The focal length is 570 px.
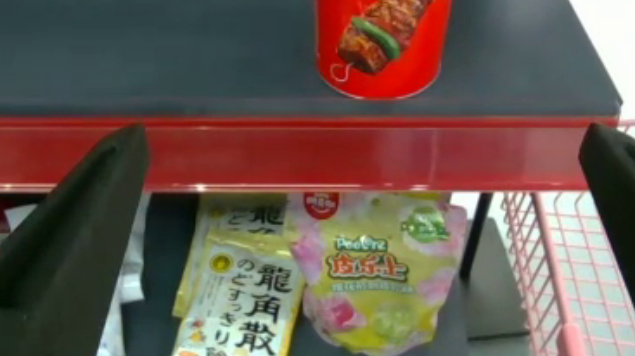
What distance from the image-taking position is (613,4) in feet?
6.610

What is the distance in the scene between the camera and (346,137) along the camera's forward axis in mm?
285

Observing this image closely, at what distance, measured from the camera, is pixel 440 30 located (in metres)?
0.263

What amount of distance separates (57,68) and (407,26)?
0.638 ft

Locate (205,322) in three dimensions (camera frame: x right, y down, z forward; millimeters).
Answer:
(-124, 159, 632)

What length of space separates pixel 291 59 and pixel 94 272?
234 millimetres

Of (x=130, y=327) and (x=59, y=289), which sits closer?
(x=59, y=289)

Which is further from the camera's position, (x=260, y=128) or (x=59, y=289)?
(x=260, y=128)

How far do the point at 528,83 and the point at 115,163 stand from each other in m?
0.244

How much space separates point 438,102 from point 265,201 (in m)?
0.480

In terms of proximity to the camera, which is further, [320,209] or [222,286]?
[222,286]

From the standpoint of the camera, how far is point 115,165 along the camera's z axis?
0.106 m

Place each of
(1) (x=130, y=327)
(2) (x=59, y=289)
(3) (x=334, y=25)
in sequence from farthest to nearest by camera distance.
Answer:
(1) (x=130, y=327)
(3) (x=334, y=25)
(2) (x=59, y=289)

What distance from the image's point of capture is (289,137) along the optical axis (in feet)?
0.937

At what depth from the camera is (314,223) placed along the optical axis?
55.1 cm

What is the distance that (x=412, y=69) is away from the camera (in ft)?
0.888

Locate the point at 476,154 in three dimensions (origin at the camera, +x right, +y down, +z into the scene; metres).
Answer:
(0.081, -0.012, 0.292)

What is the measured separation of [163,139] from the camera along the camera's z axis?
287mm

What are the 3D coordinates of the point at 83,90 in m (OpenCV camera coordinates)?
(-0.123, -0.046, 0.297)

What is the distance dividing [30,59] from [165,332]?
409 mm

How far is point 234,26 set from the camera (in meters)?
0.337

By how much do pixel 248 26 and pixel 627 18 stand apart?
6.648ft

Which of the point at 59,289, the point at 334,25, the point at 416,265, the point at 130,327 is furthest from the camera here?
the point at 130,327
